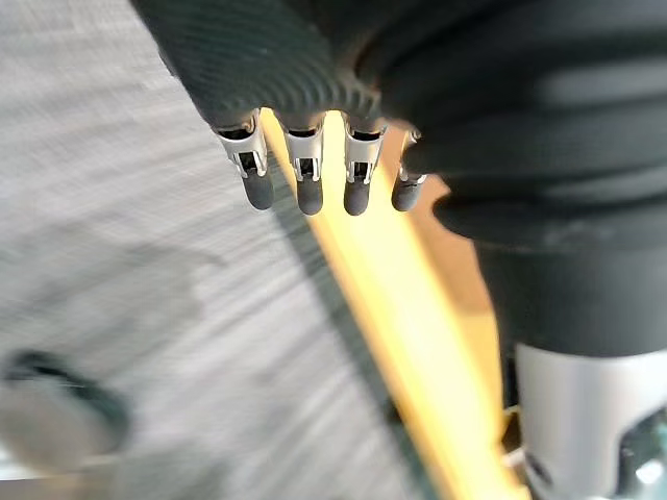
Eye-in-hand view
- How far away does the point at column 241, row 261 sit from the point where this was shot? Round it.
- 21 in
- Distance between the point at column 241, row 261 and the point at column 216, row 297 please
Round it.
- 3 in
- So how far away from us is the point at column 60, row 220 in this picture? Round it.
- 16 in
- Distance of the point at column 96, row 225 from the lens? Round it.
- 17 in
- The point at column 216, row 297 — depth? Round it.
- 20 in
- Is the point at column 184, row 431 nearer to the camera than the point at column 253, row 170, or the other way round?
- the point at column 253, row 170
- The point at column 102, row 382 is how far from the camera? Round it.
- 16 in
